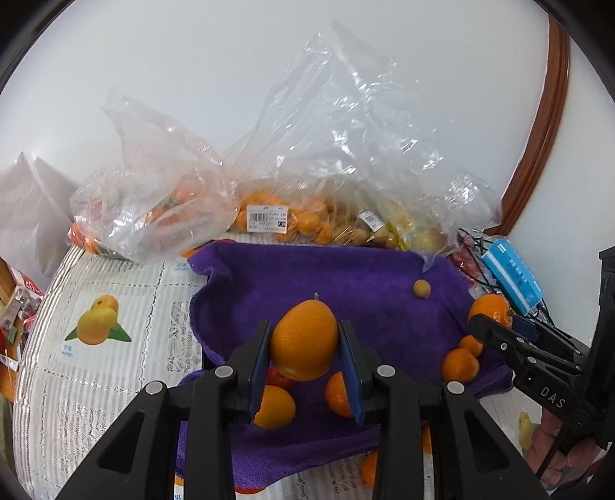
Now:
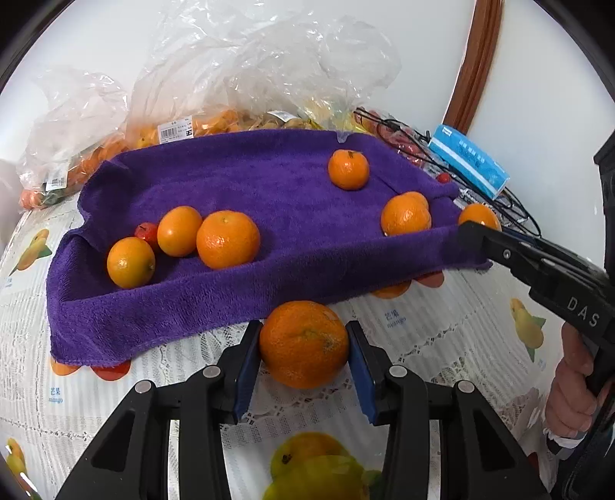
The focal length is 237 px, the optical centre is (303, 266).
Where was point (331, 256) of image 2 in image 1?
hidden
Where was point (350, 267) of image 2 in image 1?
hidden
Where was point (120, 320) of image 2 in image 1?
[281, 466]
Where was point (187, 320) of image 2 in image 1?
[329, 458]
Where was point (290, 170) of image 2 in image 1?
[380, 296]
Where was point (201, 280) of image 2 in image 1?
[353, 441]
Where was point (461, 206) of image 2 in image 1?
hidden
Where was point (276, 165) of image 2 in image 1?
[367, 287]
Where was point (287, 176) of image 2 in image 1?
[379, 305]
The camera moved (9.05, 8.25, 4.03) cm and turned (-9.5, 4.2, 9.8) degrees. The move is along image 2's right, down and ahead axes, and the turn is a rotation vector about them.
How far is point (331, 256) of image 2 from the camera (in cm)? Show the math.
In image 1: hidden, so can't triangulate
Depth by eye ≈ 12.8 cm
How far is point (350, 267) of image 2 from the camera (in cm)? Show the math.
In image 1: hidden, so can't triangulate
Depth by eye ≈ 13.6 cm
